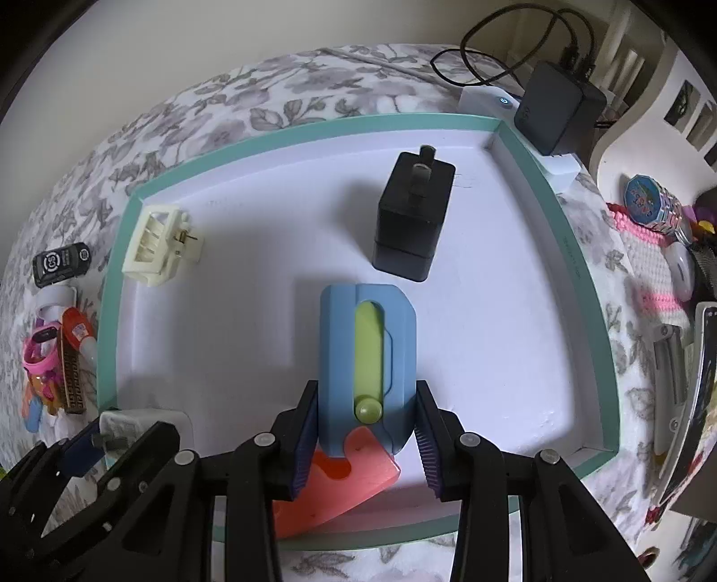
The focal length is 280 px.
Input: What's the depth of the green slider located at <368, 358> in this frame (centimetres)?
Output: 10.5 centimetres, roughly.
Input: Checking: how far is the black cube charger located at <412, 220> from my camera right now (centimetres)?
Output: Depth: 10.0 centimetres.
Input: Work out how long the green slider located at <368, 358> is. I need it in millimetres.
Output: Roughly 48 millimetres.
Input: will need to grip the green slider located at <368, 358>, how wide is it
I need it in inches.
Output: I'd estimate 0.4 inches.
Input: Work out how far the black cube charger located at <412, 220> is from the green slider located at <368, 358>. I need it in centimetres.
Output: I'd say 5.6 centimetres.
